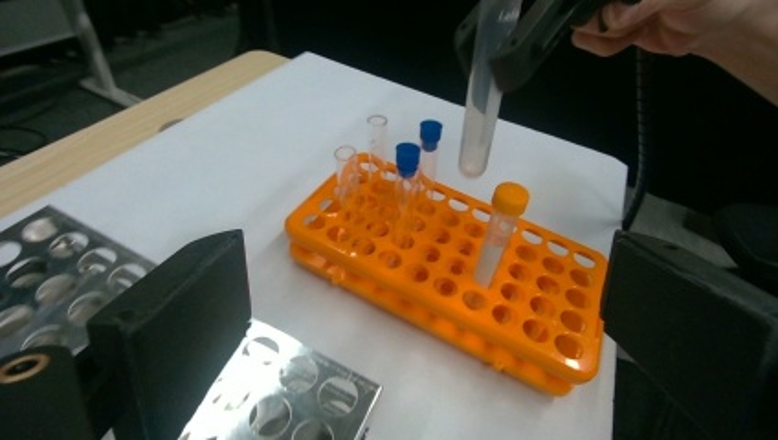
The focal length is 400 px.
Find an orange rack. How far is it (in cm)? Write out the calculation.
Location: (525, 323)
Edges: (309, 197), (600, 336)
Size in the image = √((600 - 309)² + (336 - 197)²) = 322 px
Actual size ≈ 24.0 cm
Depth = focal length × actual size / size in the image = 400 × 24.0 / 322 = 29.8 cm
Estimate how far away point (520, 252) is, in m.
0.327
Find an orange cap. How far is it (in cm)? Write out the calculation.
Location: (511, 195)
Edges: (494, 192), (525, 203)
Size in the image = √((525 - 494)² + (203 - 192)²) = 33 px
Actual size ≈ 1.9 cm
Depth = focal length × actual size / size in the image = 400 × 1.9 / 33 = 23.0 cm
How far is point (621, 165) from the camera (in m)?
0.512
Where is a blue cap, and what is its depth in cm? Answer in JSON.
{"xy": [410, 151], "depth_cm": 25.5}
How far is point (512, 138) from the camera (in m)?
0.525
